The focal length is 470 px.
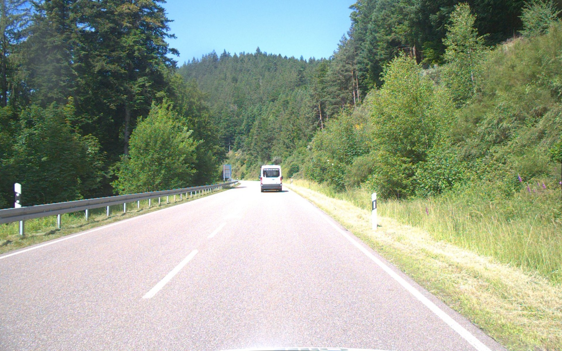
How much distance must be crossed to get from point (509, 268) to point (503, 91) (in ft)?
39.5

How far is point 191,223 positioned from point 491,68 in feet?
50.3

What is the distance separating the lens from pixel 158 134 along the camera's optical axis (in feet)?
130

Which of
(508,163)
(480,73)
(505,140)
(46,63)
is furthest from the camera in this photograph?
(46,63)

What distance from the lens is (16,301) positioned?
590cm

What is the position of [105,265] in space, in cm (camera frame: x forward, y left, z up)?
(818, 311, -153)

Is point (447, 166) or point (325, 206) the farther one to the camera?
point (325, 206)

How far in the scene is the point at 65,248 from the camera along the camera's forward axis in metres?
10.1

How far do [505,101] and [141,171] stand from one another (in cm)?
3019

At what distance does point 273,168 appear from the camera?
43629mm

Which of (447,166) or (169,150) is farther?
(169,150)

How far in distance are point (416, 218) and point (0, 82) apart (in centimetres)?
4052

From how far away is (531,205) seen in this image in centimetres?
1140

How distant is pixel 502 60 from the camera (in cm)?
2463

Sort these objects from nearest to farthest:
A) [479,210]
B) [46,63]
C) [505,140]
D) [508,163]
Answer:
[479,210]
[508,163]
[505,140]
[46,63]

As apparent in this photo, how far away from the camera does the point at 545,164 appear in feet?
45.2

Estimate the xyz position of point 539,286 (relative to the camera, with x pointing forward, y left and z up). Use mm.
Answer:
(6641, -3567, -1522)

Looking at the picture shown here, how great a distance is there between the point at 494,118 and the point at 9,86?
148 feet

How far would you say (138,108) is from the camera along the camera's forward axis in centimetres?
4825

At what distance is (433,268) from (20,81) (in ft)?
141

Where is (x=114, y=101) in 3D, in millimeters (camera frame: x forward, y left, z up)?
(45965, 16605, 6555)

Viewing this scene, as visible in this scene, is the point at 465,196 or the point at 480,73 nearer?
the point at 465,196

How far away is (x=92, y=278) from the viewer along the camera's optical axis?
23.8ft
